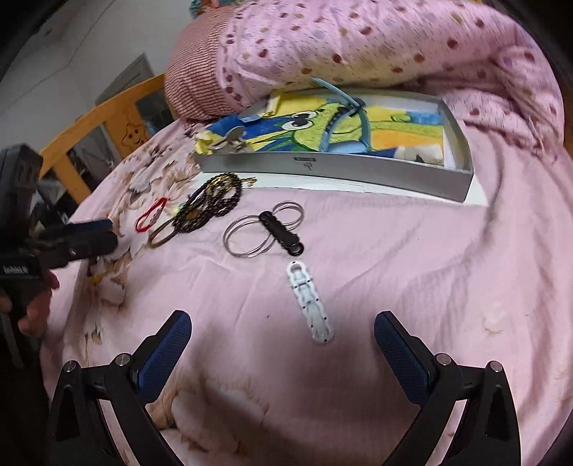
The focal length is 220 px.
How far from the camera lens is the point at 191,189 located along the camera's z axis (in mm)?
279

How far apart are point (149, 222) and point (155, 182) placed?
0.114m

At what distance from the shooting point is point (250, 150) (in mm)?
289

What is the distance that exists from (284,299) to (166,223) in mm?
184

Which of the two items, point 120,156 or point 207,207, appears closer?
point 207,207

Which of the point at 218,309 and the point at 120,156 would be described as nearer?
the point at 218,309

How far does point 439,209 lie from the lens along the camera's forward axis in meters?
0.149

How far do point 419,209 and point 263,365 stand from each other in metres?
0.165

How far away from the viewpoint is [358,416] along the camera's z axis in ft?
0.276

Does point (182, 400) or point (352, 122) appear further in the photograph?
point (352, 122)

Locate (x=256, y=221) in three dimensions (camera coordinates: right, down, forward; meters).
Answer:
(-0.023, -0.025, 0.198)

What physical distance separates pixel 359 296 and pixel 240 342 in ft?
0.261

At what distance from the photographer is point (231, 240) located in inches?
7.50

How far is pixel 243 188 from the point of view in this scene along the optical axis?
0.792 feet

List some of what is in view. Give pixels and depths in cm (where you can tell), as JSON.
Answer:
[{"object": "white clip", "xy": [311, 303], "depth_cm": 13.5}, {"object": "silver rings", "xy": [263, 231]}]

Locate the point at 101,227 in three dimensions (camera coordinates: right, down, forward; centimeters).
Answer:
(-20.1, -2.5, 18.2)

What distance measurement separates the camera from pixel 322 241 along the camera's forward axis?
165 mm

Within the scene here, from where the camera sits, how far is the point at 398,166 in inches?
6.34
